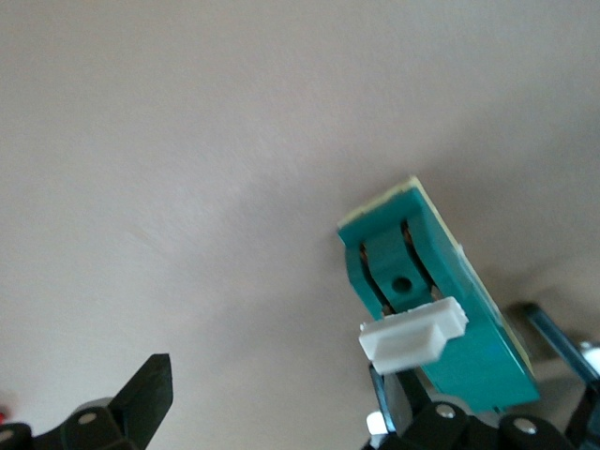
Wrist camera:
- How much farther from the viewer is the spot at (203, 32) than the lever at (412, 340)? [millimeters] A rough figure will do.
= 51
- How far into the scene is the spot at (230, 338), counting from the camera? [millimeters] A rough figure will do.
= 260
- Estimate depth: the spot at (73, 211). [millimeters] A rough figure will do.
= 262
- Need depth of the spot at (398, 302) from the camera. [millimeters] A rough figure will do.
= 157
- I'd like the distance from the camera to the spot at (240, 28). [millimeters] A rough figure will do.
= 183
- Estimate the distance from the camera to the spot at (495, 46). [millimeters] A rough figure will do.
= 154
